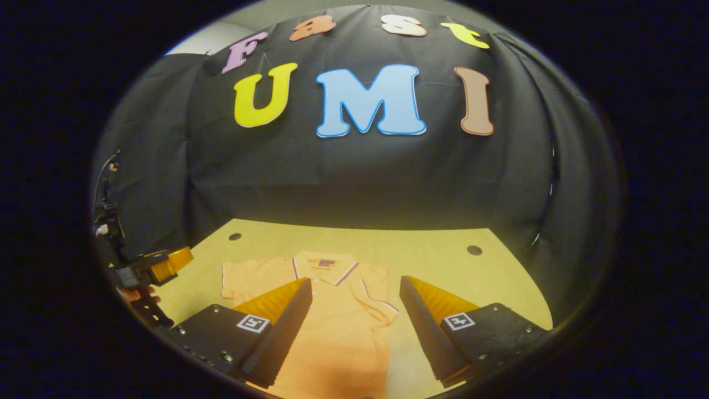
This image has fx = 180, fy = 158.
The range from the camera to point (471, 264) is 39.4 centimeters.
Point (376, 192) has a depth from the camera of 57.2 centimeters.
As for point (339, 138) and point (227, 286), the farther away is point (339, 138).
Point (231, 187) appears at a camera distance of 64.2 centimeters.
